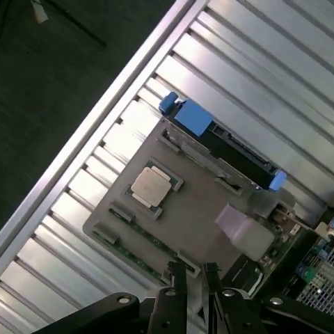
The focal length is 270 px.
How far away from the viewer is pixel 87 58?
4.103ft

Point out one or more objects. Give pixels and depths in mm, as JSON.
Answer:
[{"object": "ram", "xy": [136, 243], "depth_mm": 370}, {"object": "square processor chip", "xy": [149, 186], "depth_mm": 358}, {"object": "hard drive", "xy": [226, 146], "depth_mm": 223}, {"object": "grey fixture", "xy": [195, 210], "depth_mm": 368}]

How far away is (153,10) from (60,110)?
24.30 inches

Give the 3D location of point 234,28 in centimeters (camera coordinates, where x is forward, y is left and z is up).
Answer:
(38.4, -9.6, 19.7)

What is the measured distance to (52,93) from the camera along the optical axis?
4.106 feet

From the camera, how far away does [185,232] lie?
0.368m

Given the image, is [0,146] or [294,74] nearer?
[294,74]

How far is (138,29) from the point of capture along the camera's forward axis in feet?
4.089

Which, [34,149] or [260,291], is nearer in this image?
[260,291]

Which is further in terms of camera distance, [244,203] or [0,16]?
[0,16]

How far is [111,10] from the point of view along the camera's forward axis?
125.8cm

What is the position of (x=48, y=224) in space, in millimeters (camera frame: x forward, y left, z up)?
(385, 163, -80)

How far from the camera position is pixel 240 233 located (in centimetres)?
23.3

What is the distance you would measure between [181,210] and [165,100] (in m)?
0.189

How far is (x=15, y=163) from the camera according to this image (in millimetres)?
1246

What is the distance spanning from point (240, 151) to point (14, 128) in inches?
50.44

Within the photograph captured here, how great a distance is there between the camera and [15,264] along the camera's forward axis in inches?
15.14

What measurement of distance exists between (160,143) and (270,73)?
0.601 feet
